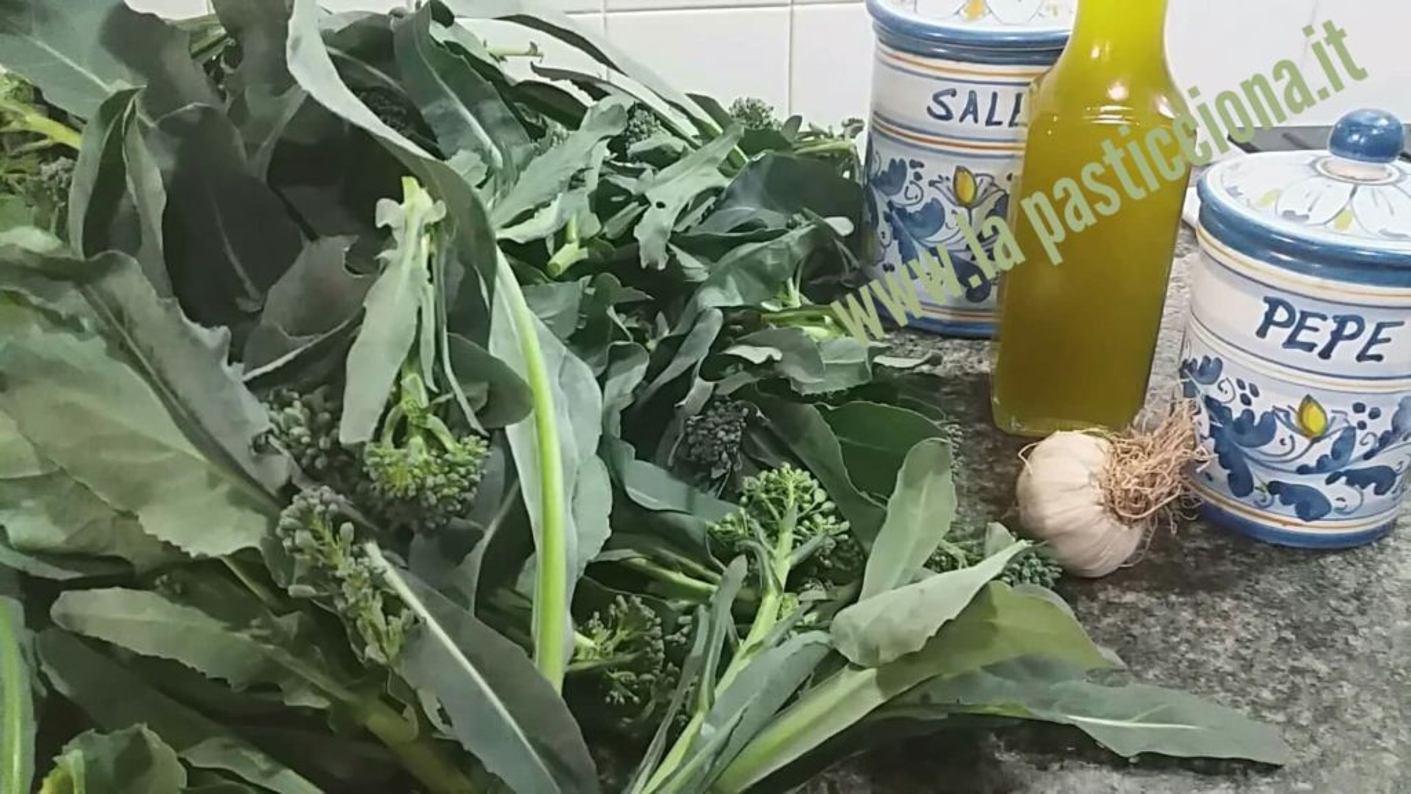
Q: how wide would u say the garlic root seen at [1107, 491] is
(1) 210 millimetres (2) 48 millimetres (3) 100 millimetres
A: 2
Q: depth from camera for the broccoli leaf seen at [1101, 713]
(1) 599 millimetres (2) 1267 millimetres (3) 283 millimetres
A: 1
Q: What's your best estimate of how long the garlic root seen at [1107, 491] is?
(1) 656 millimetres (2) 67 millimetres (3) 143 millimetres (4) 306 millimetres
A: 2
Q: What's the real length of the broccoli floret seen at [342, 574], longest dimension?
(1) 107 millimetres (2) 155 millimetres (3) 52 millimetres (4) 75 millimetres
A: 3
